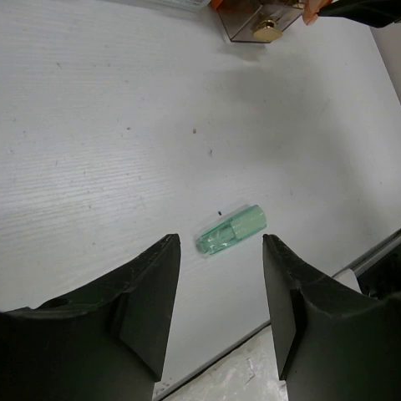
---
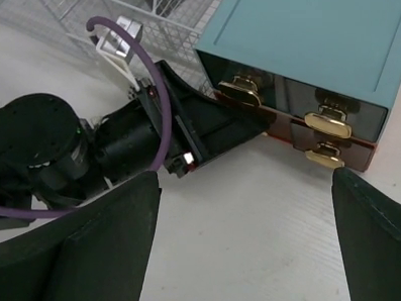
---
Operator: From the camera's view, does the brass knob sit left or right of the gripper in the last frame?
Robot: Right
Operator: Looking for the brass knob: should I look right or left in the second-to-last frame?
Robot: Right
